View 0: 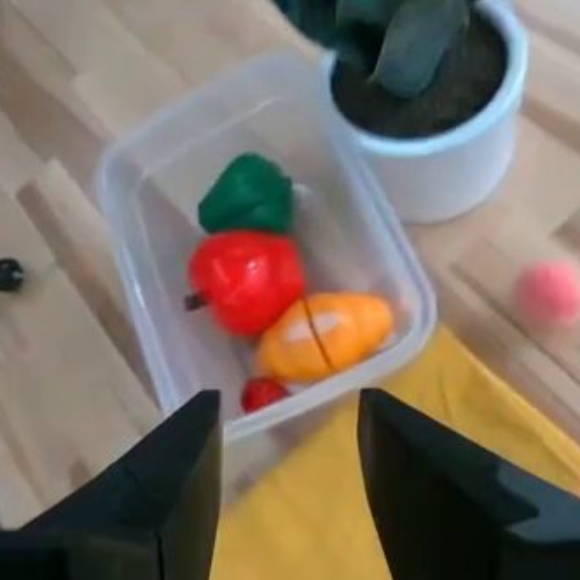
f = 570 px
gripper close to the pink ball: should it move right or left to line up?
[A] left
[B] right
B
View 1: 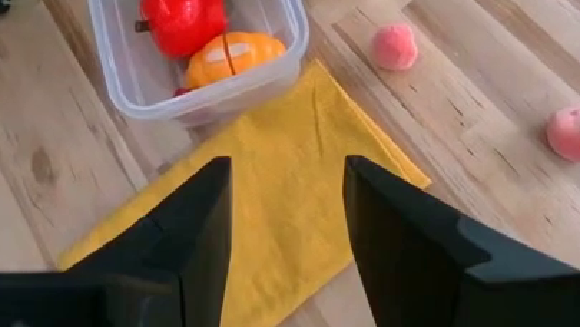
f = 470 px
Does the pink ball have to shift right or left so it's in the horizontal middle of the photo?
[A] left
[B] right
A
